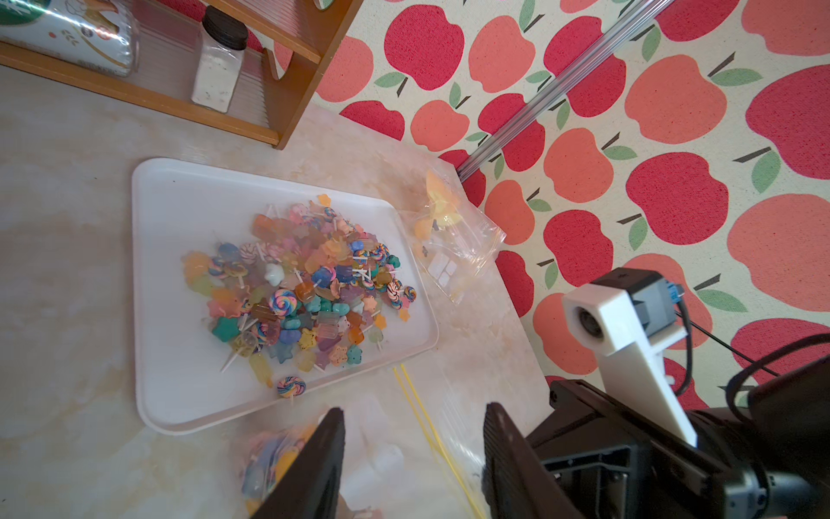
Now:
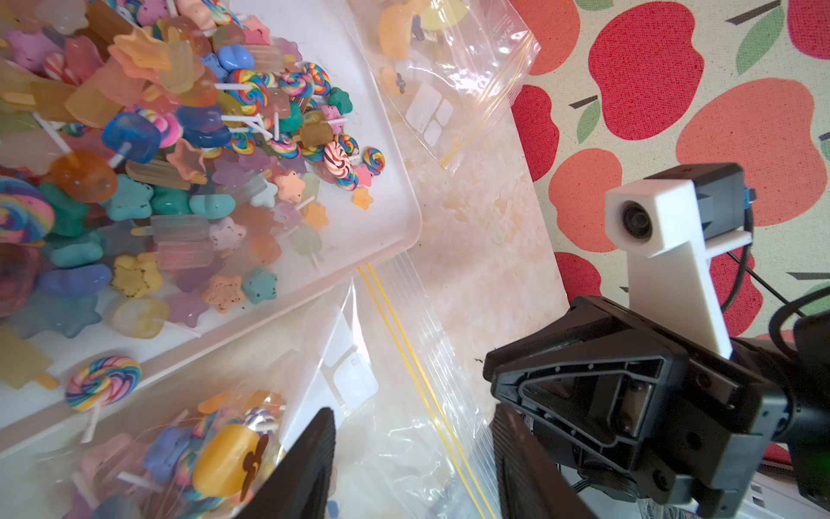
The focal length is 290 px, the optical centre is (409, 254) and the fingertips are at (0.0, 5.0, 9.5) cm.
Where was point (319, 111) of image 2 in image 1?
[385, 267]
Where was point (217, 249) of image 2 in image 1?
[338, 331]
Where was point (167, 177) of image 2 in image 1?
[327, 294]
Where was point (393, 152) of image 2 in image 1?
[421, 290]
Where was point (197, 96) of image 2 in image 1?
[346, 261]
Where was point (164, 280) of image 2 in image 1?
[316, 343]
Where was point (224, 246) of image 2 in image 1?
[341, 330]
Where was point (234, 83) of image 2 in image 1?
[357, 256]
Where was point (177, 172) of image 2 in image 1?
[331, 292]
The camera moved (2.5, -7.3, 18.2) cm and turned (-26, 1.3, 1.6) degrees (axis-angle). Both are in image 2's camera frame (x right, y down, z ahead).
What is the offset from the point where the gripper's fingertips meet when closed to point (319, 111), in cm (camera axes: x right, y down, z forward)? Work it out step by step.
Same point in image 1: (385, 267)
Lens distortion: small
With the camera's turn undone = (385, 267) rotated by (26, -1.3, -1.6) degrees = (374, 129)
Disparity in x = 374 - 319 = 55 px
Pixels from centre = 374 - 409 = -35 px
Depth = (focal length × move right - pixels from centre × move ahead) / disparity = (290 × 2.5 - (-35) × 18.2) / 55 = (725 - (-637)) / 55 = 1362 / 55 = 24.8 cm
Right of the camera ≈ -7.7 cm
Down from the camera ≈ -11.4 cm
From the fingertips = (right, down, depth) - fingertips = (-7.7, -11.4, 24.8) - (0.0, 5.0, 9.5) = (-7.7, -16.4, 15.3) cm
Between the fingers? no
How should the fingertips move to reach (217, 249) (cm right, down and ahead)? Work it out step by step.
Same point in image 1: (338, 331)
Lens distortion: small
With the camera's turn undone = (338, 331) rotated by (26, -1.3, -1.6) degrees = (332, 199)
Disparity in x = 332 - 217 = 115 px
Pixels from centre = 332 - 409 = -77 px
Depth = (focal length × move right - pixels from centre × move ahead) / disparity = (290 × 2.5 - (-77) × 18.2) / 115 = (725 - (-1401.4)) / 115 = 2126.4 / 115 = 18.5 cm
Right of the camera = (x - centre x) × depth / focal length = (217 - 409) × 18.5 / 290 = -12.2 cm
Down from the camera = (y - centre y) × depth / focal length = (249 - 254) × 18.5 / 290 = -0.3 cm
From the fingertips = (right, down, depth) - fingertips = (-12.2, -0.3, 18.5) - (0.0, 5.0, 9.5) = (-12.2, -5.3, 9.0) cm
Between the fingers? no
